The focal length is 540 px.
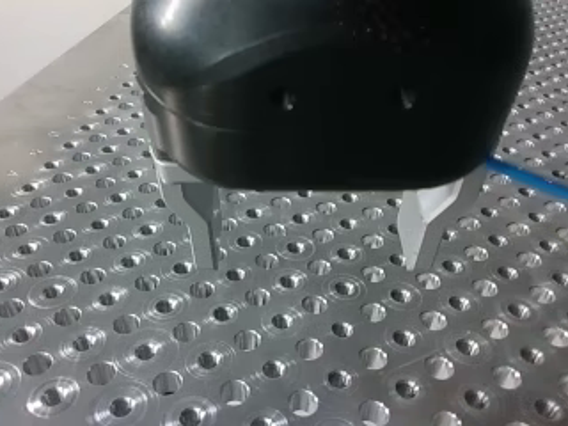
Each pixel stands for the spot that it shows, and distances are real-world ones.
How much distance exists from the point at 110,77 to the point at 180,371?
0.24 meters

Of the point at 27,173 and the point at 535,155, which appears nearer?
the point at 27,173

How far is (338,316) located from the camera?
0.599 ft

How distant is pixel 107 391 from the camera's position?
154mm

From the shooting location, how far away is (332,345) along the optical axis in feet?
0.56

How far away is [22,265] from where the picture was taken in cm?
19.6

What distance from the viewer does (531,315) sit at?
7.37 inches

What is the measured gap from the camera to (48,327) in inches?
6.79

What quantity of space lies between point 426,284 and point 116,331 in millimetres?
111

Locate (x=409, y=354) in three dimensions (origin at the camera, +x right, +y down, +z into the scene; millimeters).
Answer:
(40, 45, 170)

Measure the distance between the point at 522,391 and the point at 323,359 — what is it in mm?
59

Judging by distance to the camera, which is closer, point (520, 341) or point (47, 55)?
point (520, 341)

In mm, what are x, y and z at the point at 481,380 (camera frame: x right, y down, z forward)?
(60, 51, 163)

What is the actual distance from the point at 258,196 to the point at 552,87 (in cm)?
23.2

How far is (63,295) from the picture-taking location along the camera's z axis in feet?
0.60

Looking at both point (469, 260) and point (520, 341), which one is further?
point (469, 260)

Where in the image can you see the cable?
[556,189]

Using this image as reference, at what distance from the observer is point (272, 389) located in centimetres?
15.7
